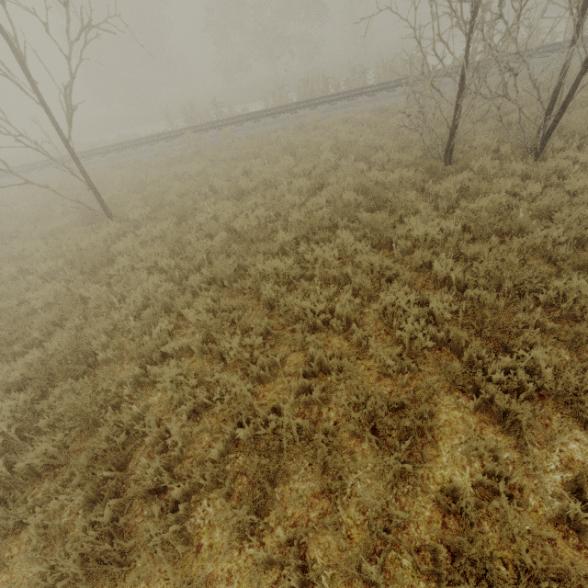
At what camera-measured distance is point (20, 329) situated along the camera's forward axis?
18.4 feet

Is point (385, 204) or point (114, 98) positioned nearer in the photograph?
point (385, 204)

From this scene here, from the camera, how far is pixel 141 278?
6117 millimetres

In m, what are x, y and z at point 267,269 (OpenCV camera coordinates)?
(-0.47, -0.44, 5.26)

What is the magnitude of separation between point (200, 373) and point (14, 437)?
235 cm

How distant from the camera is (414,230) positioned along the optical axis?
533 centimetres

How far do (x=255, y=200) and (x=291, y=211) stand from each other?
1566 mm

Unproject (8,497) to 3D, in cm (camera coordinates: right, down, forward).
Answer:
(-337, 240, 347)

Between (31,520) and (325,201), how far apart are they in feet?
24.9

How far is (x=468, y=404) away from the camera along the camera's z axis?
3.12 metres

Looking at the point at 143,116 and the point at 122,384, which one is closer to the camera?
the point at 122,384

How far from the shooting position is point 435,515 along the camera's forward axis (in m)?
2.71

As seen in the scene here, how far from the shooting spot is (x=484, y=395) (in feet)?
10.4

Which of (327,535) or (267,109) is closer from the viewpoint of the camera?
(327,535)

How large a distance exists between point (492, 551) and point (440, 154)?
810 centimetres

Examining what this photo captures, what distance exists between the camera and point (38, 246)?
8.45 m

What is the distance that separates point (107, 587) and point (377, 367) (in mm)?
3573

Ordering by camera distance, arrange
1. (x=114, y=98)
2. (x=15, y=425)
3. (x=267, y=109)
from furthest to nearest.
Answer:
1. (x=114, y=98)
2. (x=267, y=109)
3. (x=15, y=425)

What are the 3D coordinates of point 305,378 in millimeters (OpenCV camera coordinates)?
(159, 1165, 4074)

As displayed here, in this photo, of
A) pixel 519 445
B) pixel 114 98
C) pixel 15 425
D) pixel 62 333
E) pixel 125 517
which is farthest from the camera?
pixel 114 98

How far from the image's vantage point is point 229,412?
3.88 meters

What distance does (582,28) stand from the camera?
5.01m
